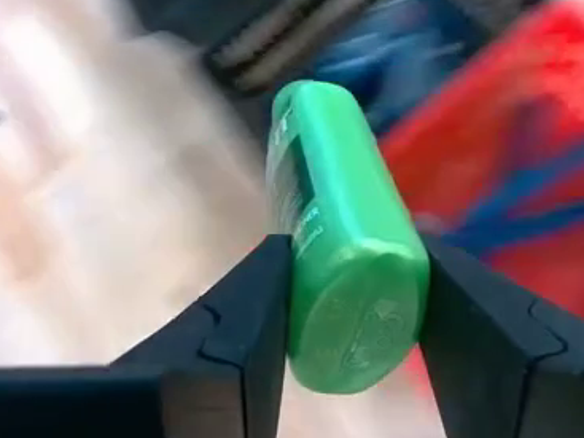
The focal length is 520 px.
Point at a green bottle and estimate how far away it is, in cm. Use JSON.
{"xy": [362, 265], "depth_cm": 8.4}
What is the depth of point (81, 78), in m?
0.377
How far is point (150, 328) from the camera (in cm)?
30.3
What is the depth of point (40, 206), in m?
0.356
